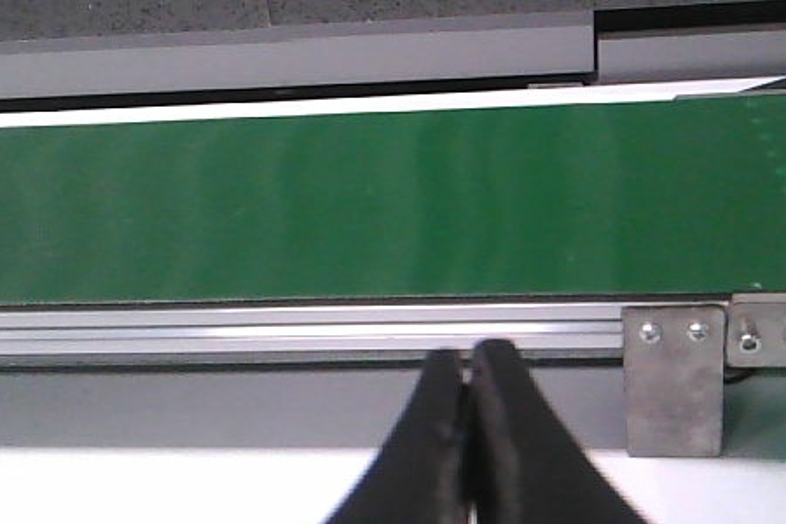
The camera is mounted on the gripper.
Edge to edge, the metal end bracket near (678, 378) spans 0.033 meters.
